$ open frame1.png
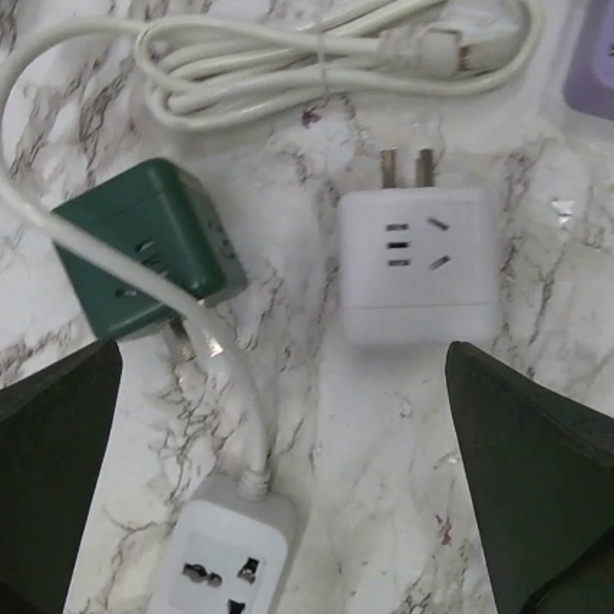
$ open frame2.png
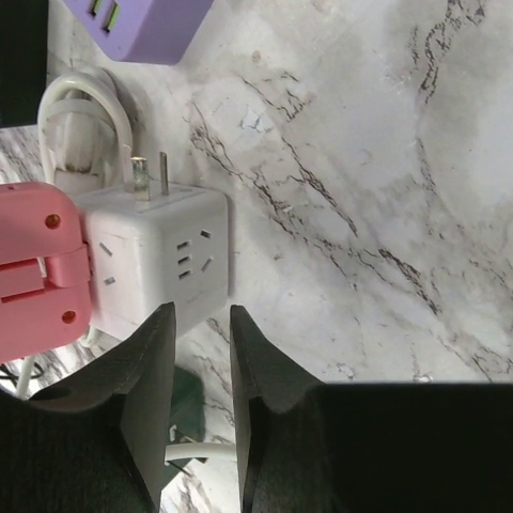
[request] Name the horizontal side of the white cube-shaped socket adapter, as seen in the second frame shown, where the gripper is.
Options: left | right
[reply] right
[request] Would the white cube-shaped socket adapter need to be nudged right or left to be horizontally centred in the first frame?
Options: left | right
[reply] left
